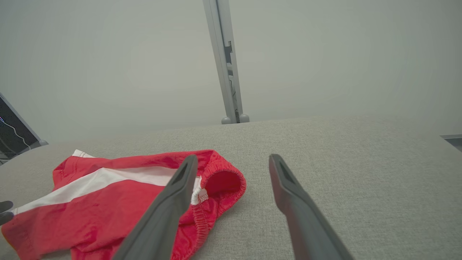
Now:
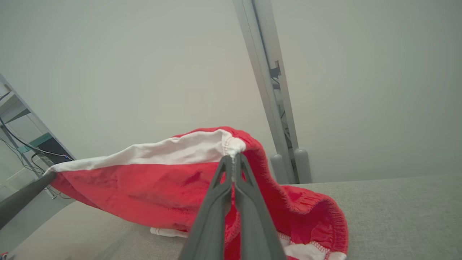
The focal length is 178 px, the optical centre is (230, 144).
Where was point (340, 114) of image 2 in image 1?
[270, 87]
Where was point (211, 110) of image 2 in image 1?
[176, 74]
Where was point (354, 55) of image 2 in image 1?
[279, 46]
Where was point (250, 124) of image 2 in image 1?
[207, 89]
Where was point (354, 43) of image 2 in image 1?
[278, 37]
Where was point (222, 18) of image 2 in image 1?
out of view
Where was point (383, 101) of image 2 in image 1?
[295, 80]
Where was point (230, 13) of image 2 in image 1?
out of view
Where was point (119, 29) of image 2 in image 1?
out of view
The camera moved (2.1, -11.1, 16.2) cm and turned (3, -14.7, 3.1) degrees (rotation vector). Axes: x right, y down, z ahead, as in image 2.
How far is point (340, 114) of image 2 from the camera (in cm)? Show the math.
Match in image 1: (270, 87)
Lens distortion: small
With the camera's turn undone = (270, 87) rotated by (-3, 14.7, -3.1) degrees = (318, 89)
Shift in y = 89 − 114 = -25 px
Pixels from centre = 89 − 144 = -55 px
Depth = (focal length × move down − pixels from centre × move ahead) ÷ shift = (178 × (-11.1) − (-55) × 16.2) ÷ (-25) = (-1975.8 − (-891)) ÷ (-25) = -1084.8 ÷ (-25) = 43.4 cm
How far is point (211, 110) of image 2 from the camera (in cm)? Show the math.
Match in image 1: (176, 74)
Lens distortion: small
With the camera's turn undone = (176, 74) rotated by (-3, 14.7, -3.1) degrees = (221, 89)
Shift in y = 89 − 110 = -21 px
Pixels from centre = 89 − 144 = -55 px
Depth = (focal length × move down − pixels from centre × move ahead) ÷ shift = (178 × (-11.1) − (-55) × 16.2) ÷ (-21) = (-1975.8 − (-891)) ÷ (-21) = -1084.8 ÷ (-21) = 51.7 cm
